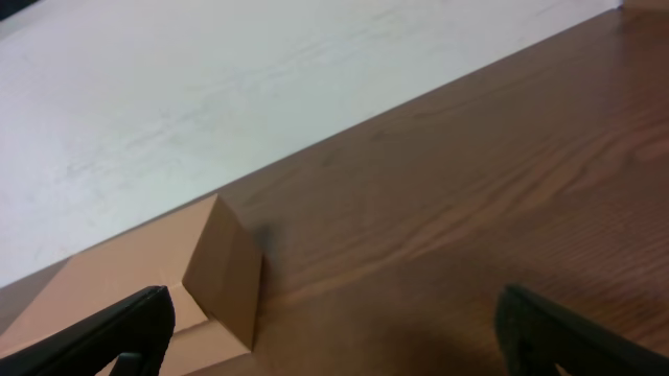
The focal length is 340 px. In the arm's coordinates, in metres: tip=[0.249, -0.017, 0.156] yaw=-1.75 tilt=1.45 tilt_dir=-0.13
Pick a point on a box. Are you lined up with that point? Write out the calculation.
Box: at (191, 252)
Going straight down, the gripper lands: below the image
Error right in the image ≈ -0.155 m
Error up in the image ≈ 0.151 m
Image right, in the arm's axes = (cos(yaw), sin(yaw)) = (cos(-1.75), sin(-1.75)) = (-0.178, -0.984)
Image up, in the arm's axes = (-sin(yaw), cos(yaw)) = (0.984, -0.178)
Move = error right * image right + error up * image up = -0.155 * (-0.178, -0.984) + 0.151 * (0.984, -0.178) = (0.176, 0.126) m
Goal = tip + move = (0.249, -0.017) + (0.176, 0.126) = (0.425, 0.109) m
Length of the move = sqrt(0.176^2 + 0.126^2) = 0.216 m
Lined up (within 0.02 m)? 0.216 >= 0.02, so no
